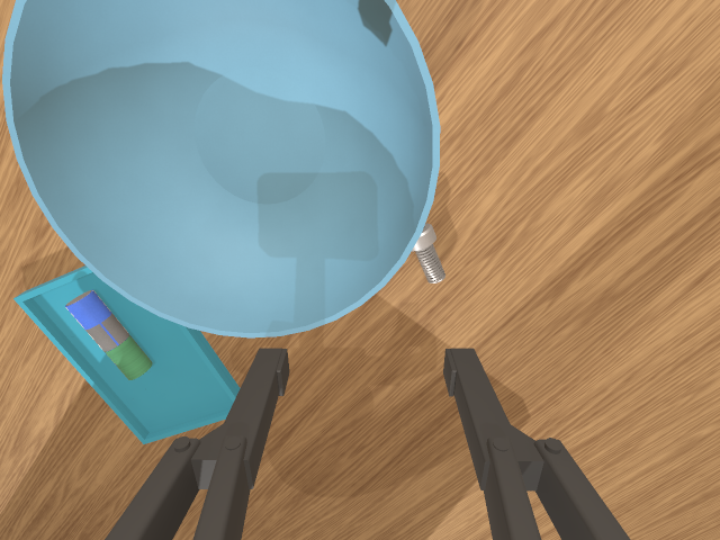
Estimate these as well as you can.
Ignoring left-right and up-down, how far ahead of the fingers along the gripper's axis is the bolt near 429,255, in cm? ~8.8 cm
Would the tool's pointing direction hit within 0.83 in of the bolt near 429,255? no
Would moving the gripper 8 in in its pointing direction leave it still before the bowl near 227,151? no
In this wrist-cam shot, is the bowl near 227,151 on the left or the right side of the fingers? left
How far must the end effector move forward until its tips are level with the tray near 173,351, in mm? ~102 mm
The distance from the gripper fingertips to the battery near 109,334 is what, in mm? ~195 mm
